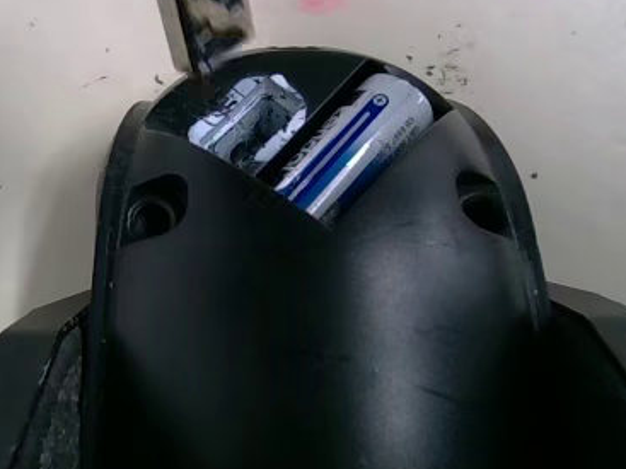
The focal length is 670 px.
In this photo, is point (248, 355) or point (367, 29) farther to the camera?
point (367, 29)

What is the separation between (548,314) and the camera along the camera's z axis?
0.086 m

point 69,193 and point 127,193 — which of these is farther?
point 69,193

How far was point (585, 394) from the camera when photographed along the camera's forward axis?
7.6cm

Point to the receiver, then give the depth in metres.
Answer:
(207, 23), 0.088 metres

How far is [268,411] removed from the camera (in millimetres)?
74

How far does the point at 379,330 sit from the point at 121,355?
0.098ft

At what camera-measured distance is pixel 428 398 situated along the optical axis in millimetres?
77

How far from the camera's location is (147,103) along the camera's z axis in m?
0.103

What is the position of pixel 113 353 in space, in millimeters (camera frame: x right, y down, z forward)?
(-23, 14, 76)

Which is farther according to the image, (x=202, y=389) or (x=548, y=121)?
(x=548, y=121)

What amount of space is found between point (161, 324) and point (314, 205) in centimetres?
2.4

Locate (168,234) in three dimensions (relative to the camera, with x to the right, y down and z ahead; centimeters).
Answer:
(-1.8, 0.0, 8.2)

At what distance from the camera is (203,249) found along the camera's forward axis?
0.265 feet

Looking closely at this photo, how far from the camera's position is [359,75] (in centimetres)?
10.0

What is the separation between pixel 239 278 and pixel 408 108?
0.116 ft

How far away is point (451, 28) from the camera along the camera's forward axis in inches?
5.37

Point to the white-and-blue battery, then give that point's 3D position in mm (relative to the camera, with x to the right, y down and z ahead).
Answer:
(353, 140), at (5, -13, 92)
